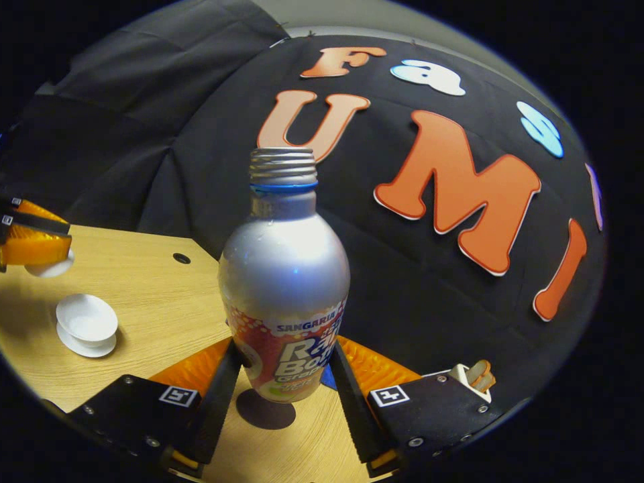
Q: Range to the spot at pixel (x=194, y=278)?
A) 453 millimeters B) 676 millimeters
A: A
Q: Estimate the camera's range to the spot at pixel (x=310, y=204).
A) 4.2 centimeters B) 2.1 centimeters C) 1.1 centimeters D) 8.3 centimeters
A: D
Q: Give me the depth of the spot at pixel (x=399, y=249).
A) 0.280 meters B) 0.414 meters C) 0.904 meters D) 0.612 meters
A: B
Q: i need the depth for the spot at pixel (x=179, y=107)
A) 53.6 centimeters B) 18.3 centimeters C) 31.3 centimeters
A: A
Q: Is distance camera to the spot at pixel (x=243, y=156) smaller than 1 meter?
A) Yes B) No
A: A
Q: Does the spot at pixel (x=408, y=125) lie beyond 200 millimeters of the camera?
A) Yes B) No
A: A
